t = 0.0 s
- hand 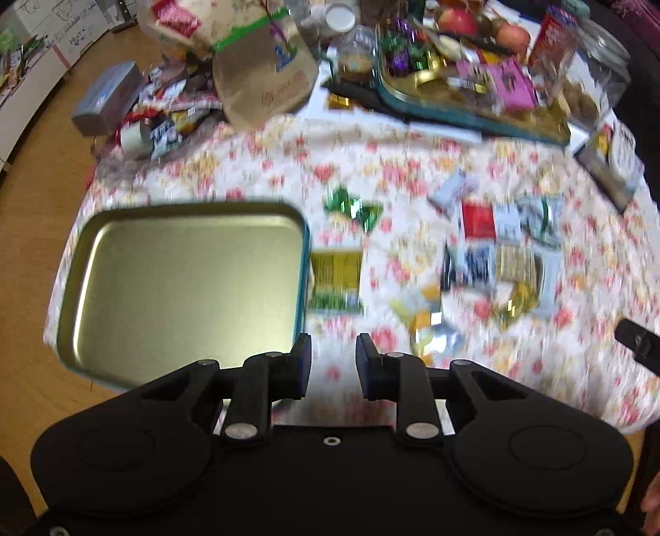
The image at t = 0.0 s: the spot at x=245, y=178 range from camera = 0.350 metres
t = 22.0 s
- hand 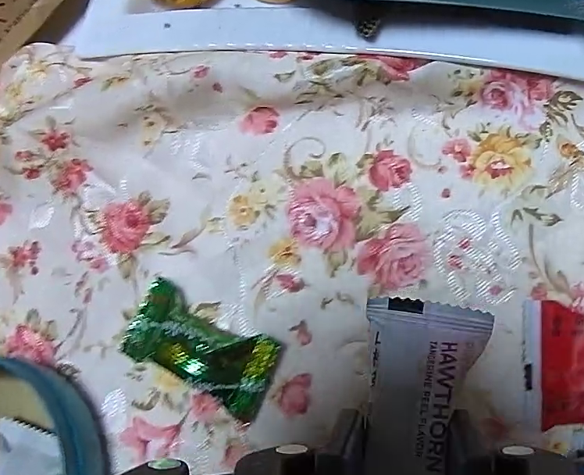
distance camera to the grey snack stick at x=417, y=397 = 0.149 metres
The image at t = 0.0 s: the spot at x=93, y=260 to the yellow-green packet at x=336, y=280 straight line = 0.328 metres
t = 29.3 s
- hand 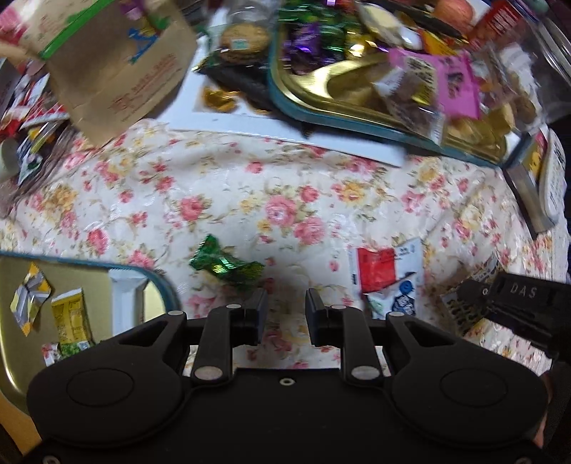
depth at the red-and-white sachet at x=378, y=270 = 0.233 metres
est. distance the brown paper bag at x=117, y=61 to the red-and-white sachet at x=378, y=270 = 0.309 metres
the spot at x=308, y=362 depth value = 0.227 metres
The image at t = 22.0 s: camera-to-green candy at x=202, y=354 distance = 0.204 metres
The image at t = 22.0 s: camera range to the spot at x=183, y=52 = 0.230 metres
